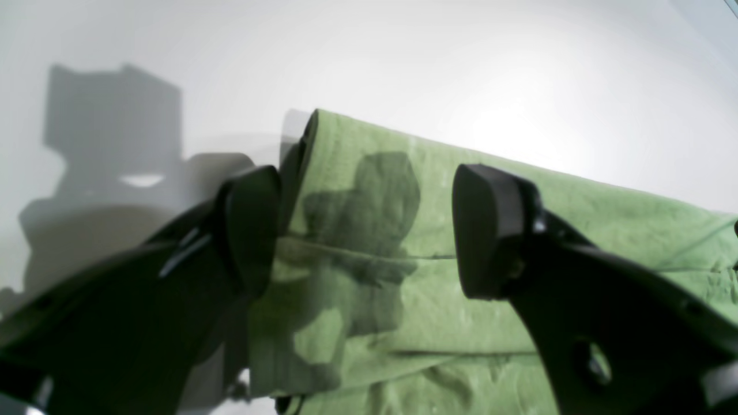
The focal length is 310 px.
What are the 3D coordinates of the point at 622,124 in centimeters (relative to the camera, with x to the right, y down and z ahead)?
(19.9, -7.0, 25.0)

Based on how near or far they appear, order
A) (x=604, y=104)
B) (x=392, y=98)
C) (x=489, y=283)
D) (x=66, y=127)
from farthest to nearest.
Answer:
(x=604, y=104), (x=392, y=98), (x=66, y=127), (x=489, y=283)

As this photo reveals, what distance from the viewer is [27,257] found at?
11.3cm

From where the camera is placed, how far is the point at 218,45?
143 millimetres

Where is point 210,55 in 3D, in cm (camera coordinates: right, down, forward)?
(-7.5, -7.1, 14.2)

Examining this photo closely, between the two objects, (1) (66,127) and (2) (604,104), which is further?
(2) (604,104)

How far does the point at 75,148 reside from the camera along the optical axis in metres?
0.124

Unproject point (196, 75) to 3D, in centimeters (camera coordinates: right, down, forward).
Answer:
(-8.0, -6.1, 13.9)

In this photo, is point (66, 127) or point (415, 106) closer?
point (66, 127)

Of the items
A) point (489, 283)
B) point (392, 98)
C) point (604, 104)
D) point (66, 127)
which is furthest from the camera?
point (604, 104)

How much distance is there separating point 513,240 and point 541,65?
0.201 metres

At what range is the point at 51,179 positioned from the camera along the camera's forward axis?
0.121 meters

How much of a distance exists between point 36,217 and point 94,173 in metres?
0.025

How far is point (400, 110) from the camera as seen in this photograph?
174 mm

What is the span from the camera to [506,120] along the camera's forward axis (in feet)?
0.666

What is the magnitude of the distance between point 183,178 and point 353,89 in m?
0.093

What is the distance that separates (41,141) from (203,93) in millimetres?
62

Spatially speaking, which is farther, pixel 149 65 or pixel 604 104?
pixel 604 104

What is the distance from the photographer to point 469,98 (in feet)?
0.633

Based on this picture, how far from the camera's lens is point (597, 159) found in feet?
0.764

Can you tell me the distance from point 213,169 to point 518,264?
0.130 m

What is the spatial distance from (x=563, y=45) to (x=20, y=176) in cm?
31.7

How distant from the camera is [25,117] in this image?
118 millimetres
